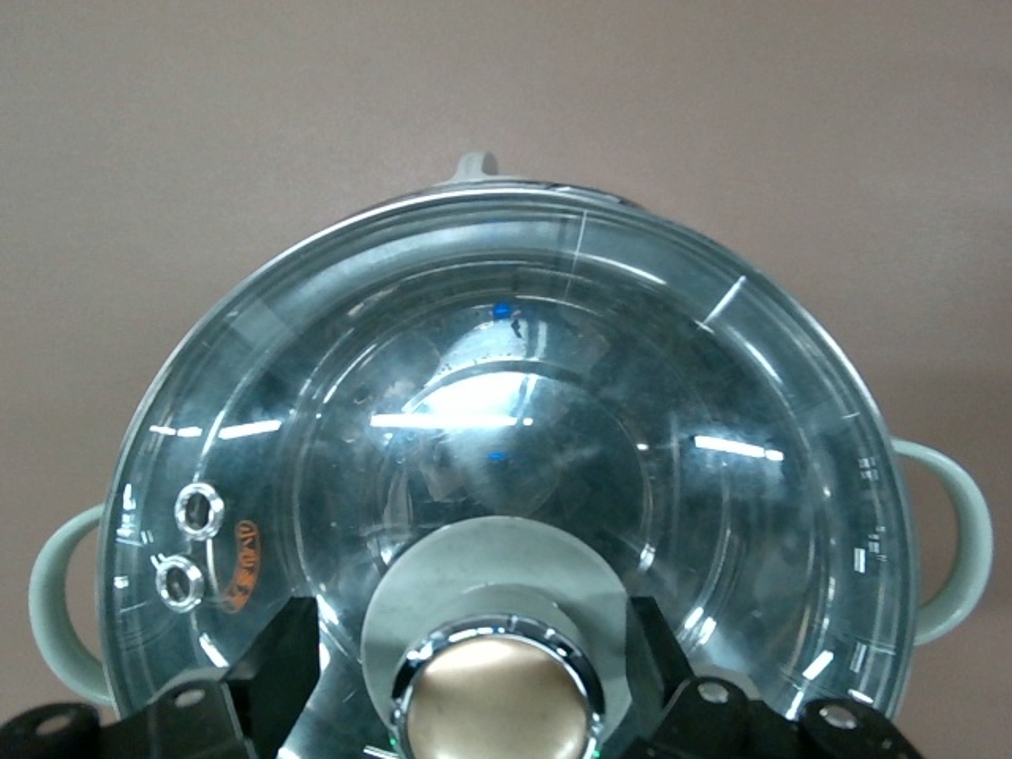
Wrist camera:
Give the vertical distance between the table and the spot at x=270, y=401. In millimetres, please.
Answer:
Its height is 126 mm.
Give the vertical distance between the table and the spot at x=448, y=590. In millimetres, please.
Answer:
It's 170 mm up.
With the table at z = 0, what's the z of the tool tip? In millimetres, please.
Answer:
The drop is 149 mm.
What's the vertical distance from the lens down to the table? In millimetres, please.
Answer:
The camera is at 308 mm.
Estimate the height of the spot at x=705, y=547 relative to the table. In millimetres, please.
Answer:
It's 126 mm up.
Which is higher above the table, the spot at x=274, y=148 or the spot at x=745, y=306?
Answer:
It's the spot at x=745, y=306.
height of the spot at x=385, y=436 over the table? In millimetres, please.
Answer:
It's 125 mm up.
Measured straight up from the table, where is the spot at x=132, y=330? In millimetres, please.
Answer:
It's 0 mm up.
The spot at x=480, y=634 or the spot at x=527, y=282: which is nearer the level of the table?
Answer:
It's the spot at x=527, y=282.
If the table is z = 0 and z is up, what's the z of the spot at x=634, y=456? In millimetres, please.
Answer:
Its height is 124 mm.
